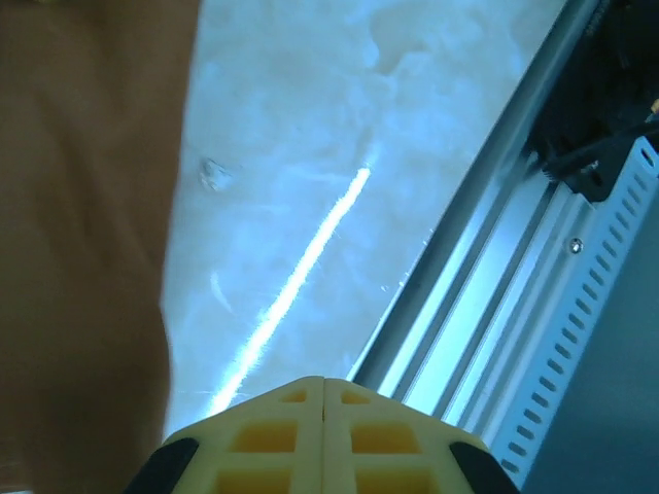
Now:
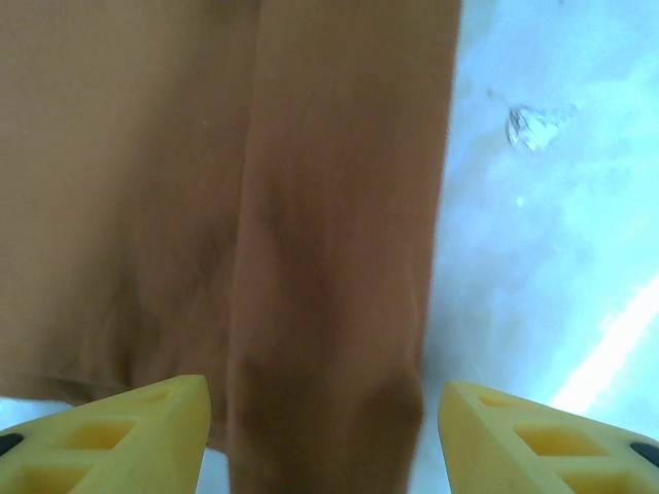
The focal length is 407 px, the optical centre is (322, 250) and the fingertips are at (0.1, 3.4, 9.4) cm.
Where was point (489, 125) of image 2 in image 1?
[187, 168]
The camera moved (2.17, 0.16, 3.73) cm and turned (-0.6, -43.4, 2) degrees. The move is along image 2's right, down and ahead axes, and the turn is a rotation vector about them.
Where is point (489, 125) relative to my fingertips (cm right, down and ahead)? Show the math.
Same point in image 1: (187, 168)
Lens distortion: small
With the camera's turn undone = (187, 168) rotated by (0.6, 43.4, -2) degrees = (509, 159)
Shift in y = 159 − 125 = 34 px
Pixels from centre = 159 − 250 = -91 px
Depth = (focal length × move down − pixels from centre × move ahead) / shift = (407 × 0.16 − (-91) × 3.73) / 34 = (65.12 − (-339.43)) / 34 = 404.55 / 34 = 11.9 cm
Right of the camera = (x − centre x) × depth / focal length = (489 − 322) × 11.9 / 407 = 4.9 cm
Down from the camera = (y − centre y) × depth / focal length = (125 − 250) × 11.9 / 407 = -3.7 cm
Offset = (right, down, depth) − fingertips = (4.9, -3.7, 11.9) − (0.1, 3.4, 9.4) = (4.8, -7.1, 2.5) cm
Would the fingertips close on that exact spot? no
